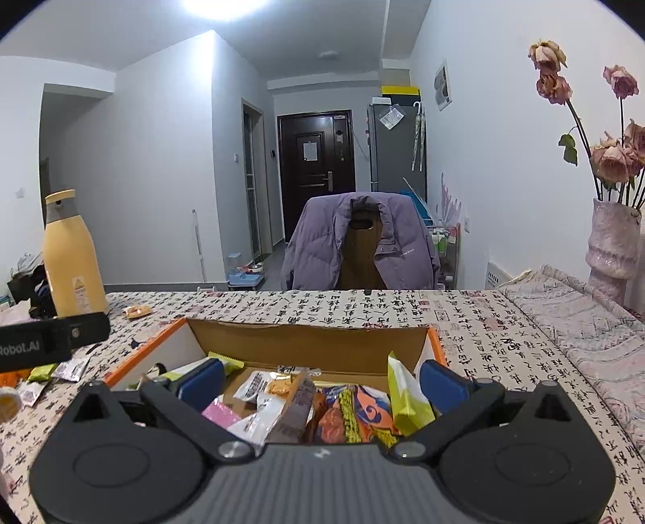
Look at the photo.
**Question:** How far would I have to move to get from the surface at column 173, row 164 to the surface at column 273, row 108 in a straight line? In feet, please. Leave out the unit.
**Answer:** 8

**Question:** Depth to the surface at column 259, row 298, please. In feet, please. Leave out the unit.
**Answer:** 2

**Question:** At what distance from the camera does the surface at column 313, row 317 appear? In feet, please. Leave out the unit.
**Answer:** 2

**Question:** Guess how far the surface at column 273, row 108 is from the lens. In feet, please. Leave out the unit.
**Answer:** 13

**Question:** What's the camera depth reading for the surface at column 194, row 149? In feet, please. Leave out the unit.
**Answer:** 8

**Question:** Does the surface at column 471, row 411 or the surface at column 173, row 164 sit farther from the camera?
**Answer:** surface at column 173, row 164

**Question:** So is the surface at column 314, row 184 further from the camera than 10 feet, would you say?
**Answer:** yes

